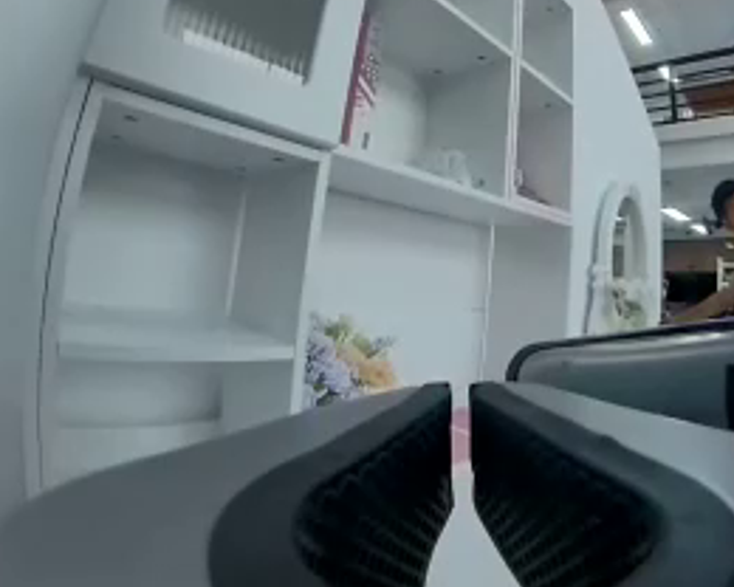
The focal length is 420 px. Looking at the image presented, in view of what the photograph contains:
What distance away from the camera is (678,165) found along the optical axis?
10.933 feet

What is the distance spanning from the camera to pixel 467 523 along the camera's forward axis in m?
0.60

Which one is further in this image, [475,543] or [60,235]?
[475,543]

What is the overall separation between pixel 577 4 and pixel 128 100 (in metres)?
1.87

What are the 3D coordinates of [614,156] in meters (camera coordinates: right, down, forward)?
(1.138, -0.597, 1.678)

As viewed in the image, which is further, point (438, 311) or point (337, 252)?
point (438, 311)

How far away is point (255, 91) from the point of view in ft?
1.39

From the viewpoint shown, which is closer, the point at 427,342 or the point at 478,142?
the point at 478,142

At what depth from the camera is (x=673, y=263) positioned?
5.16 m

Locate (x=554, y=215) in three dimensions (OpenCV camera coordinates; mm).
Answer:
(411, -160, 867)

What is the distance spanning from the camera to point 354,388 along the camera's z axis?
622mm

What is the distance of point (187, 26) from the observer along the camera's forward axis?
367 mm

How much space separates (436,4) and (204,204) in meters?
0.50

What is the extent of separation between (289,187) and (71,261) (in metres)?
0.32

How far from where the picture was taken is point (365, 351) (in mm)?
696

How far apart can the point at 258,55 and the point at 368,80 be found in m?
0.23

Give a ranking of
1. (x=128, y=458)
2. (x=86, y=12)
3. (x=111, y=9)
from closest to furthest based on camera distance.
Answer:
(x=111, y=9) < (x=86, y=12) < (x=128, y=458)

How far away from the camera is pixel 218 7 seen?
14.99 inches

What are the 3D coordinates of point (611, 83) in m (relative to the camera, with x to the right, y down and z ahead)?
(1.176, -0.987, 1.661)

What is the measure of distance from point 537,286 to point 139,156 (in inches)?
34.25

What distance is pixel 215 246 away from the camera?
2.198 feet

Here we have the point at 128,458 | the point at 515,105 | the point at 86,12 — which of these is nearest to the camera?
the point at 86,12

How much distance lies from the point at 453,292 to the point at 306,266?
1.884 ft
